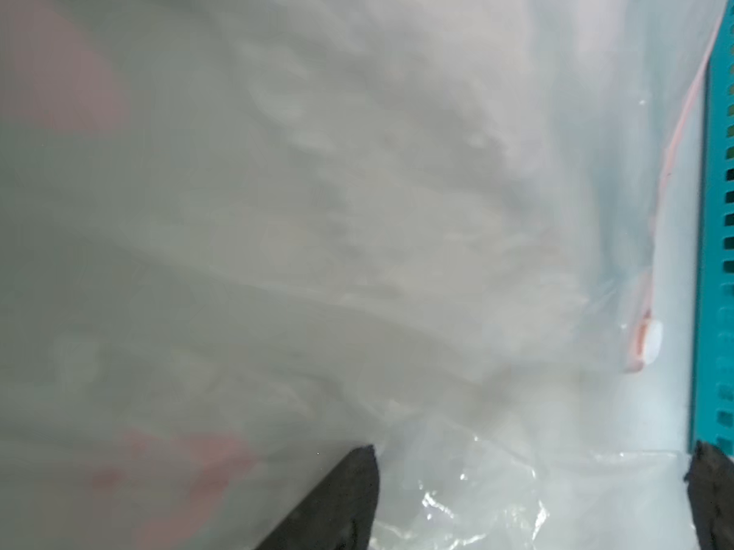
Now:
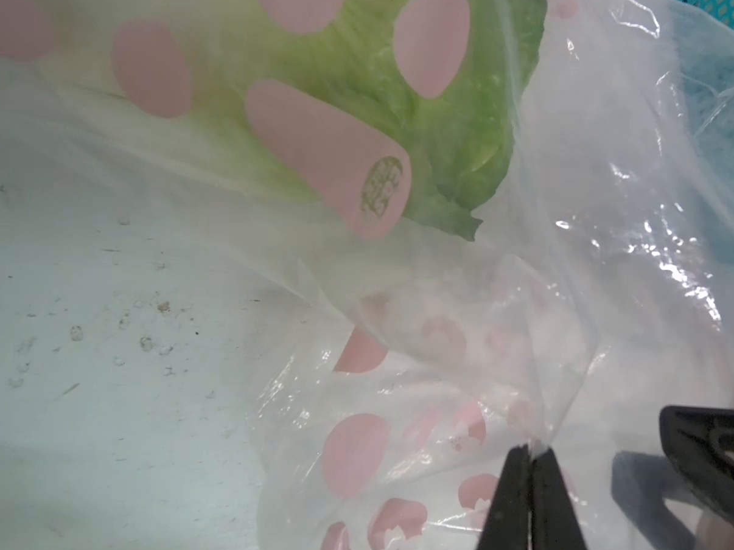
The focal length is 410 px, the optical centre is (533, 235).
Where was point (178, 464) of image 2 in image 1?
out of view
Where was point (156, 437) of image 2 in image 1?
out of view
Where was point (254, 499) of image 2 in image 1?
out of view
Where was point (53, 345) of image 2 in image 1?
out of view
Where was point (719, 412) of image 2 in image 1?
moved
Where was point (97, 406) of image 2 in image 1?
out of view
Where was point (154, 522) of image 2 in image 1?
out of view
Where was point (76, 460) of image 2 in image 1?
out of view
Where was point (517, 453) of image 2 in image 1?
on the gripper
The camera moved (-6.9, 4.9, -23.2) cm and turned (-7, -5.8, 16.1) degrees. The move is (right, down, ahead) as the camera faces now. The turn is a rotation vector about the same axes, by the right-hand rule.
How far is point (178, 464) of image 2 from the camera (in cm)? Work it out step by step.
Same point in image 1: out of view, so can't triangulate
Estimated depth ≈ 17.7 cm
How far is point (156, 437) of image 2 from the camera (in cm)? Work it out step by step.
Same point in image 1: out of view, so can't triangulate
Estimated depth ≈ 17.4 cm
